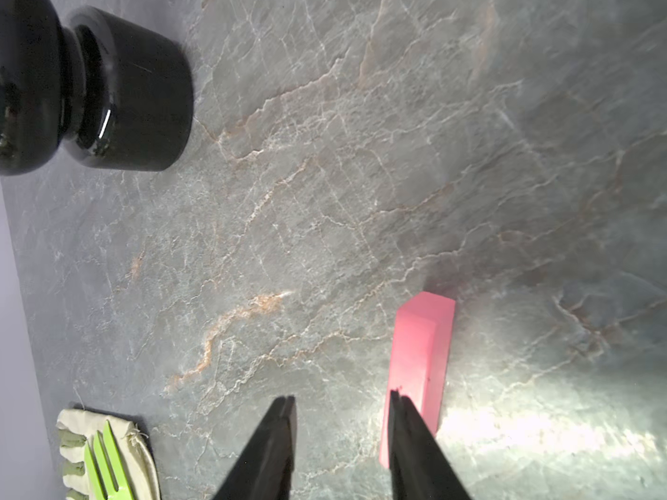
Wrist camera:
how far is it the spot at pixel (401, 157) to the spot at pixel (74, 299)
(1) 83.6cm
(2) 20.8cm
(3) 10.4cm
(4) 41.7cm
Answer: 4
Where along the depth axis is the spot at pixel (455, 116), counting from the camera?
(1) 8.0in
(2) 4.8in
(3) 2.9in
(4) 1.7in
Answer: 2
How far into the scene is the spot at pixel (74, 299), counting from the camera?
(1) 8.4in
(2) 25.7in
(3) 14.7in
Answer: 3
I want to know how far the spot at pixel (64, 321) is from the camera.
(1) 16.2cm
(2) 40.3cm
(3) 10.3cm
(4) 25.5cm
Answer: 2
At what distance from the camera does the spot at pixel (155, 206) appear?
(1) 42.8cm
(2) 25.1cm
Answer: 2
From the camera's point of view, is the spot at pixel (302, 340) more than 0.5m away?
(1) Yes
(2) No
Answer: 2
